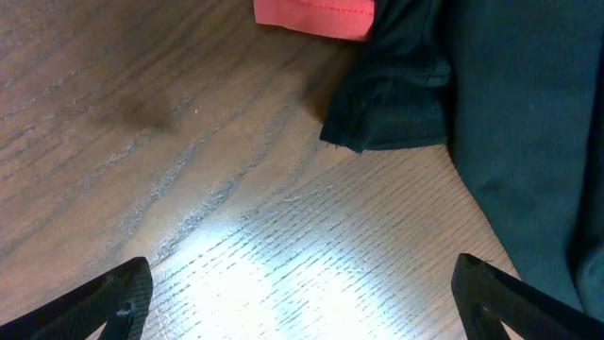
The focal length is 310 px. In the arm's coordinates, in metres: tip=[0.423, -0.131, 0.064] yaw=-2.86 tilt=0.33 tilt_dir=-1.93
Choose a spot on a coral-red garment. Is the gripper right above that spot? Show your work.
Coral-red garment: pixel (330, 18)
Spot straight below the gripper: (272, 209)
Offset right in the image ~ 0.025 m
Offset up in the image ~ 0.095 m
Image right, in the arm's axes = (cos(yaw), sin(yaw)) = (cos(-2.86), sin(-2.86)) = (-0.961, -0.278)
Image up, in the arm's axes = (-sin(yaw), cos(yaw)) = (0.278, -0.961)
Move = offset right * image right + offset up * image up = 0.025 * (-0.961, -0.278) + 0.095 * (0.278, -0.961) = (0.002, -0.098) m
New position = tip + move = (0.423, -0.131) + (0.002, -0.098) = (0.425, -0.229) m
Distance to move = sqrt(0.002**2 + (-0.098)**2) = 0.098 m
Lined up (within 0.02 m)? 0.098 >= 0.02, so no
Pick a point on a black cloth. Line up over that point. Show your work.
Black cloth: pixel (523, 45)
Spot straight below the gripper: (272, 209)
Offset right in the image ~ 0.116 m
Offset up in the image ~ 0.083 m
Image right, in the arm's axes = (cos(yaw), sin(yaw)) = (cos(-2.86), sin(-2.86)) = (-0.961, -0.278)
Image up, in the arm's axes = (-sin(yaw), cos(yaw)) = (0.278, -0.961)
Move = offset right * image right + offset up * image up = 0.116 * (-0.961, -0.278) + 0.083 * (0.278, -0.961) = (-0.088, -0.112) m
New position = tip + move = (0.423, -0.131) + (-0.088, -0.112) = (0.335, -0.243) m
Distance to move = sqrt((-0.088)**2 + (-0.112)**2) = 0.142 m
Already lined up (within 0.02 m)? 0.142 >= 0.02, so no
